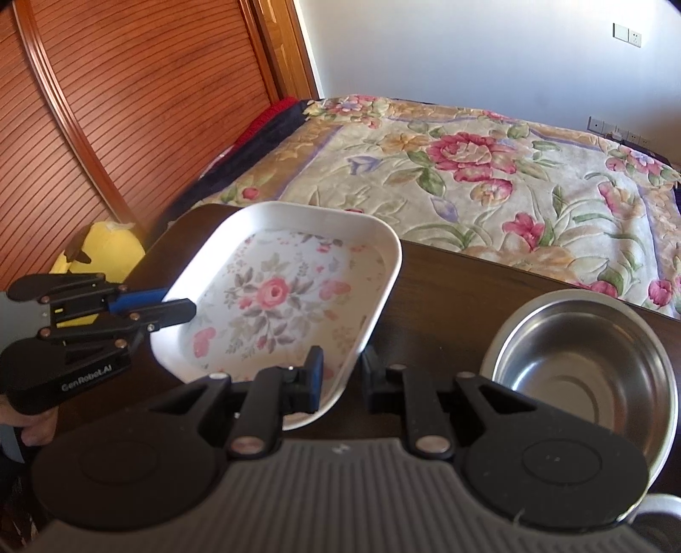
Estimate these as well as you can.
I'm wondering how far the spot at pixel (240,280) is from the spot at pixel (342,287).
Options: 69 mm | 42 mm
69 mm
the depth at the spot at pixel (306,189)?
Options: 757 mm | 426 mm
757 mm
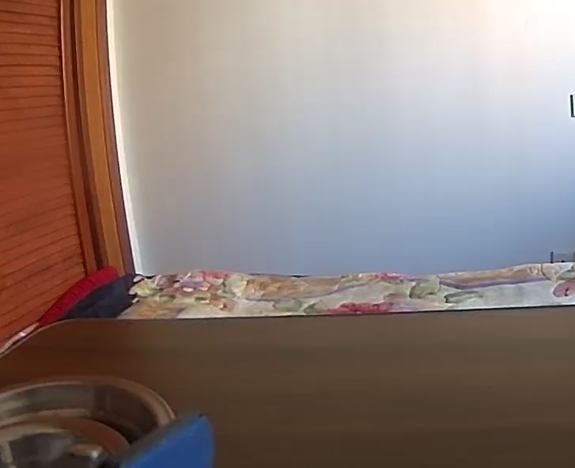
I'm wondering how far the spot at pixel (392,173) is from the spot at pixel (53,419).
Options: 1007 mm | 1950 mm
1950 mm
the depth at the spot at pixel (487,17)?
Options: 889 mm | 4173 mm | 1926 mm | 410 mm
1926 mm
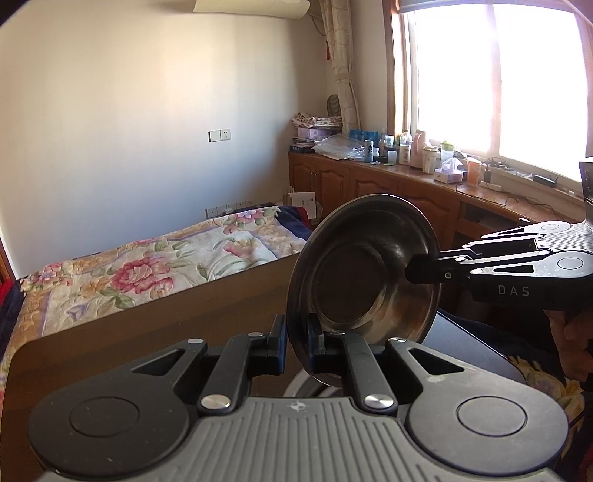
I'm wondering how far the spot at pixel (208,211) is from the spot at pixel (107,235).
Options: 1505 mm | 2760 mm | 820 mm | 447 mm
820 mm
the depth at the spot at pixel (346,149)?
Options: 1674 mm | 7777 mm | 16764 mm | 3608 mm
1674 mm
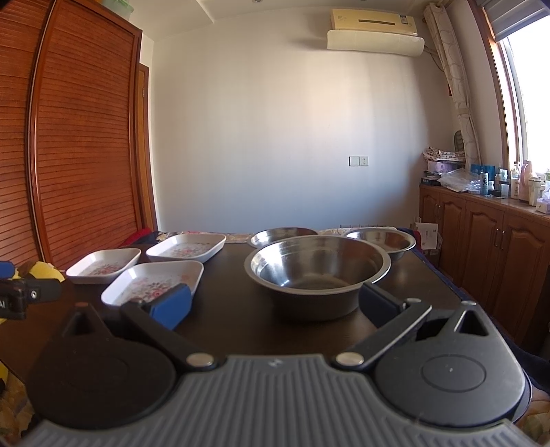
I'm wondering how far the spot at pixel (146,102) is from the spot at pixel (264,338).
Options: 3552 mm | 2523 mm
2523 mm
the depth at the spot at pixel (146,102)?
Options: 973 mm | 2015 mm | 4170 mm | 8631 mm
2015 mm
